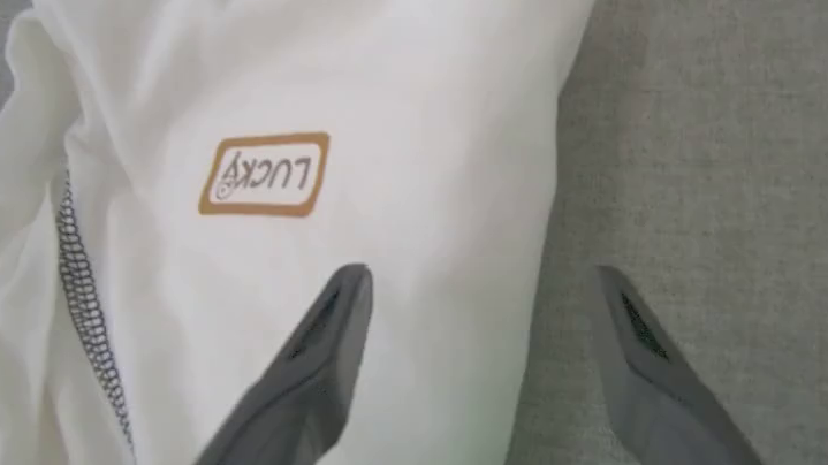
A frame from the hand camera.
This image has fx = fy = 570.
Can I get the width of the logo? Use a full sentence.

The span of the logo from edge to edge is 0.021 metres.

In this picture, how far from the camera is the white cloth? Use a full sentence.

From the viewpoint of this photo, the white cloth is 0.141 metres away.

